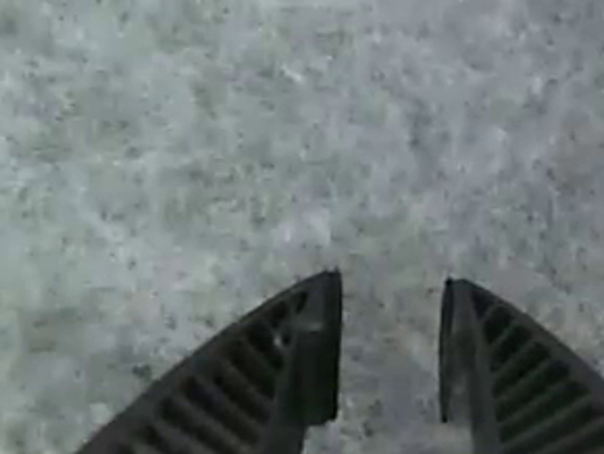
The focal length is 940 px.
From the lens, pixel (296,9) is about 5 inches away.
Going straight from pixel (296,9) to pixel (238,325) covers 2 inches.
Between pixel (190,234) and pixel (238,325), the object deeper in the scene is pixel (190,234).
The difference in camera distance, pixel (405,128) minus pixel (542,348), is 1 inch.
